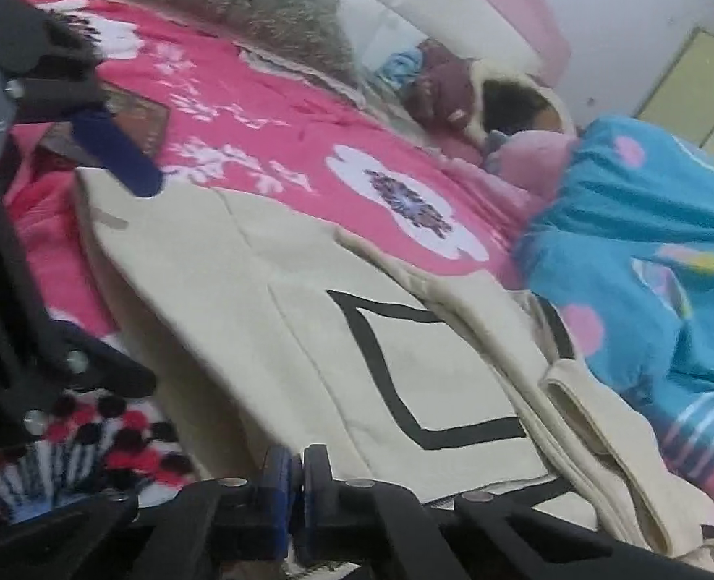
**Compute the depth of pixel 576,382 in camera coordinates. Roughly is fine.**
461 mm

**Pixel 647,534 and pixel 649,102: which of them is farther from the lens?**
Pixel 649,102

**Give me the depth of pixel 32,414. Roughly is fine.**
124 mm

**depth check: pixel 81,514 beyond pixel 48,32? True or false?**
False

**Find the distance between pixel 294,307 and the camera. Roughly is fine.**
294 mm

